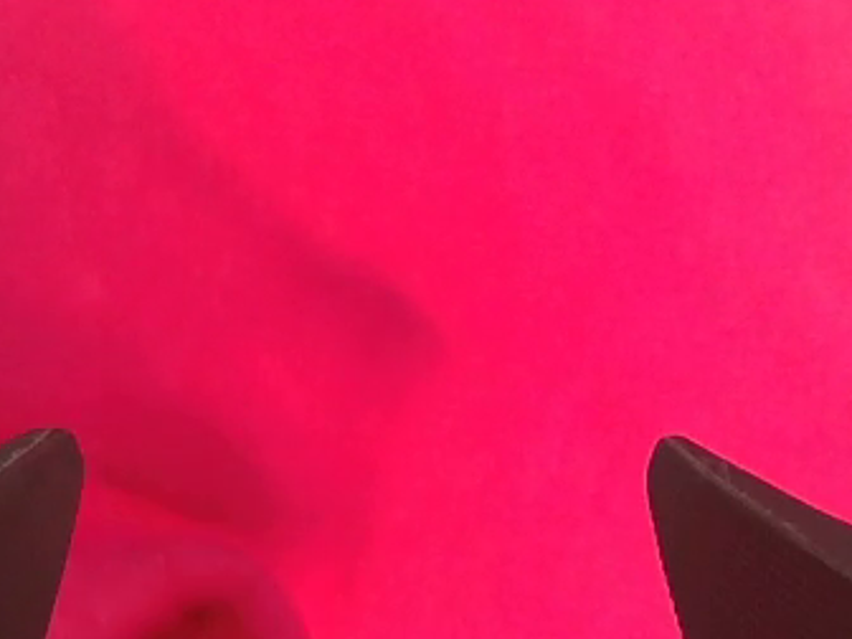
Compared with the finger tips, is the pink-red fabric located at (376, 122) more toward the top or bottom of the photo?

Top

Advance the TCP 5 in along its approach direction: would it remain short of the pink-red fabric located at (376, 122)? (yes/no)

No

